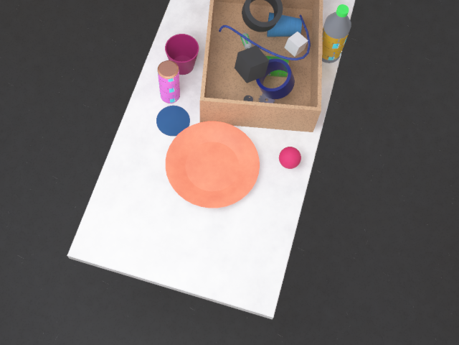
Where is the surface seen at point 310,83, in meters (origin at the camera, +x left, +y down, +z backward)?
(-0.220, -0.244, -1.688)

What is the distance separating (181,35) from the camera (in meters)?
1.636

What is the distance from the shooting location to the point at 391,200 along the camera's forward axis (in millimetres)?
2449

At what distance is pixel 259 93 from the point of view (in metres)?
1.668

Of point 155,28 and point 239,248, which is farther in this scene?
point 155,28

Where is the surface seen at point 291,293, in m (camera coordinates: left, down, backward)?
(-0.230, 0.448, -2.290)

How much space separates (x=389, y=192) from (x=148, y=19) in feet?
4.173

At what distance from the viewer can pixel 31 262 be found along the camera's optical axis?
2.290 m

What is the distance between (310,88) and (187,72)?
0.337 metres

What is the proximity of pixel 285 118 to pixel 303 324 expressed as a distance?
0.971 meters

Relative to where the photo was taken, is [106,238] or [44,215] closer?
[106,238]

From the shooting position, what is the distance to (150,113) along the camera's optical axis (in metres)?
1.633

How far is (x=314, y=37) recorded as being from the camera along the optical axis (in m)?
1.689

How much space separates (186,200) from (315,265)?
0.962 m

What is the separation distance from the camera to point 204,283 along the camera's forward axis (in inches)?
57.79

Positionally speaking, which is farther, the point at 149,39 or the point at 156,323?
the point at 149,39

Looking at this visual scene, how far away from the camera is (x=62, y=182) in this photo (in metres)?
2.414
